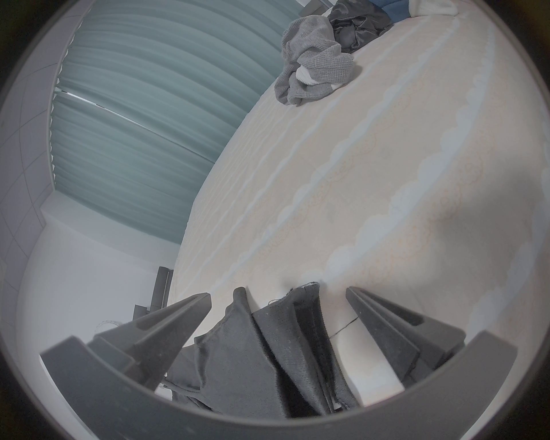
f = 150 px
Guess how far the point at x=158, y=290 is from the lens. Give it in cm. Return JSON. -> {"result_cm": 164}
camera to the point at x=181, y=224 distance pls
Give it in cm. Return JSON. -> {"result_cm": 202}
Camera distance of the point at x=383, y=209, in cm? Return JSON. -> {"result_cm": 8}
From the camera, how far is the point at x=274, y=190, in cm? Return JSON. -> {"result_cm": 20}
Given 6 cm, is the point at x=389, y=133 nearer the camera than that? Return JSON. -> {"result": false}
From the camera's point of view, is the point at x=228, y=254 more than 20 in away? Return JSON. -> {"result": false}
